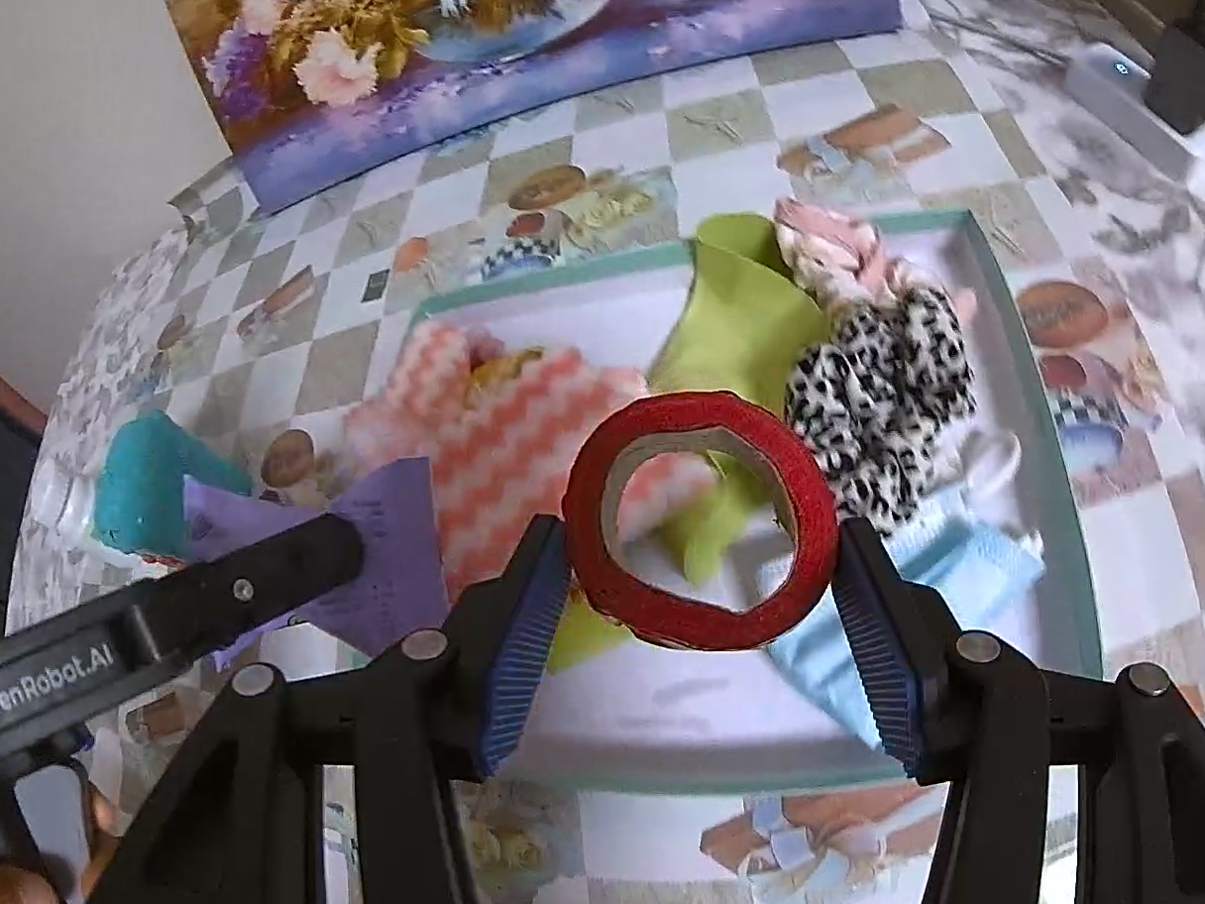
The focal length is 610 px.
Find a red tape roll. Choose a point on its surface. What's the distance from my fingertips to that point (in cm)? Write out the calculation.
Where the fingertips would meet: pixel (698, 534), depth: about 12.9 cm
Red tape roll: pixel (669, 422), depth: about 12.6 cm
Forward = object depth - fingertip depth = 12.6 - 12.9 = -0.3 cm
Right of the fingertips: about -0.6 cm
Down from the fingertips: about -2.5 cm
Distance = sqrt(forward^2 + right^2 + down^2) = sqrt((-0.3)^2 + (-0.6)^2 + (-2.5)^2) = 2.6 cm
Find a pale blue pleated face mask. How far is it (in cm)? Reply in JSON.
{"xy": [949, 552], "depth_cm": 18.9}
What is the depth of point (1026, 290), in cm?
26.6
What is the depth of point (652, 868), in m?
0.176
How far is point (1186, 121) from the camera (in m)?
0.252
